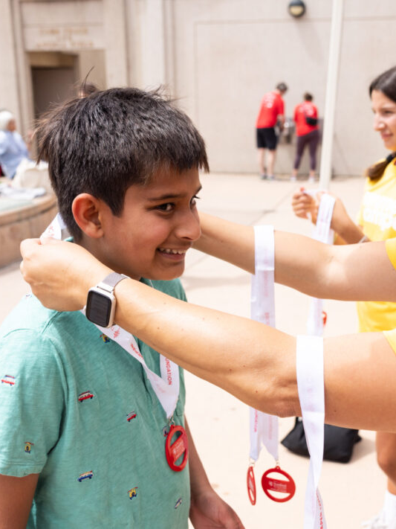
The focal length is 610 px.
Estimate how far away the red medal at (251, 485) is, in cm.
187.7
